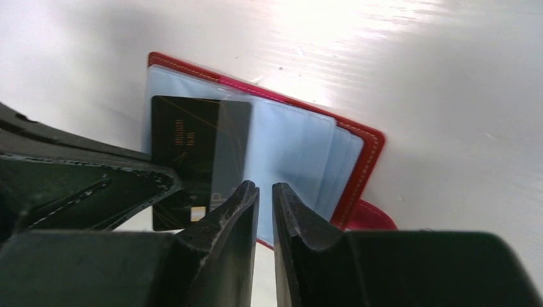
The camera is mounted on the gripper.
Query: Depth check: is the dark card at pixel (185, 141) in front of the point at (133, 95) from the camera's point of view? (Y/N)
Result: Y
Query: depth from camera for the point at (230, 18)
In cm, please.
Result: About 15.7cm
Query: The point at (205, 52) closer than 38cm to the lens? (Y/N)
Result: Y
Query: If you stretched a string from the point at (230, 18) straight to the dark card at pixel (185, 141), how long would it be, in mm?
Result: About 75mm
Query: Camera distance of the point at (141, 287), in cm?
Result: About 3.0cm
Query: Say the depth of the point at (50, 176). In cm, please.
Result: About 12.9cm
